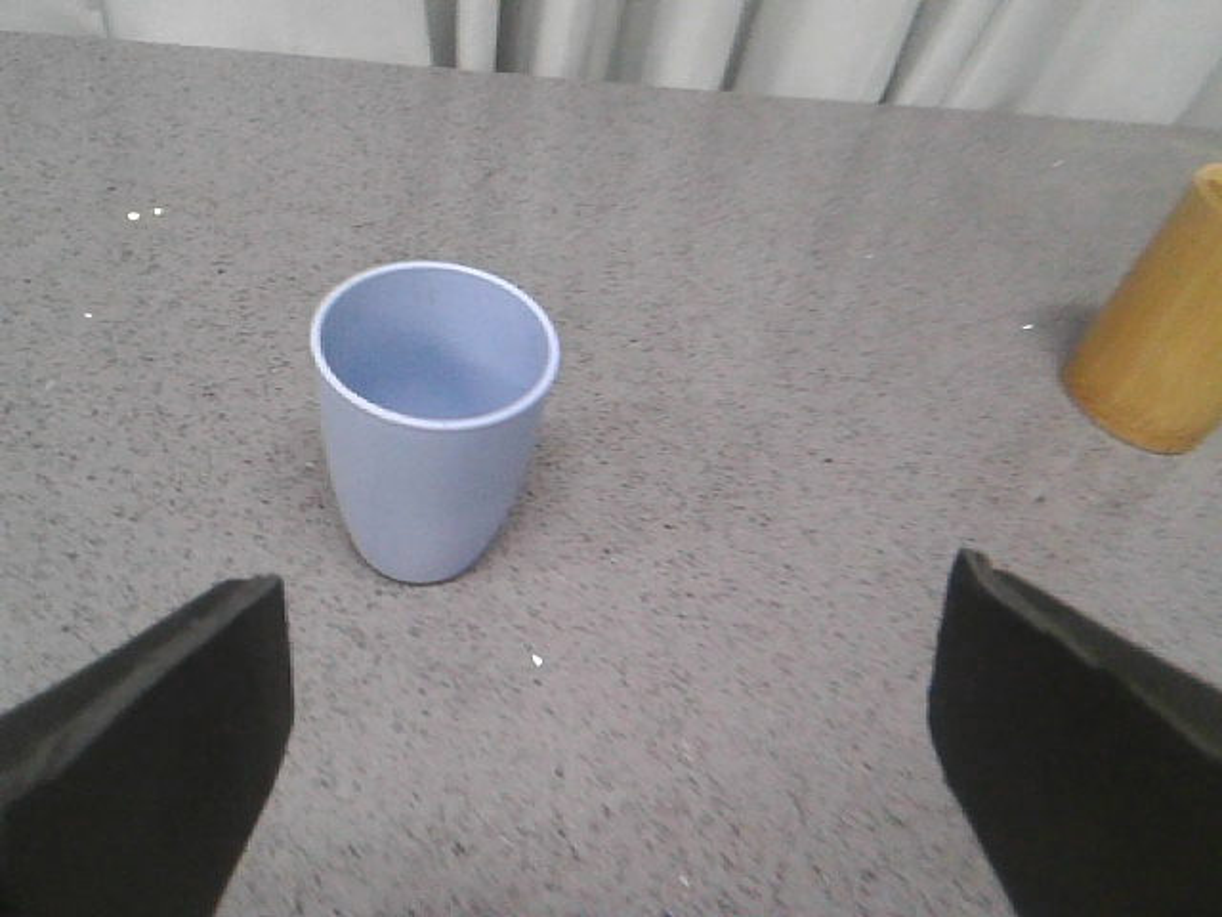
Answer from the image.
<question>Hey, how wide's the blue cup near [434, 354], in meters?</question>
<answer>About 0.067 meters.</answer>
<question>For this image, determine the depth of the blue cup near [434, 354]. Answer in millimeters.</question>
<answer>Maybe 349 millimeters.</answer>
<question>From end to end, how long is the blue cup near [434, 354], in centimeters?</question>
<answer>About 11.8 centimeters.</answer>
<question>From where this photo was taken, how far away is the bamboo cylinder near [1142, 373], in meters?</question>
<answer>The depth is 0.479 meters.</answer>
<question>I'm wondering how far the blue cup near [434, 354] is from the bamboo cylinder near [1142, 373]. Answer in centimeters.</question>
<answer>approx 36.0 centimeters</answer>
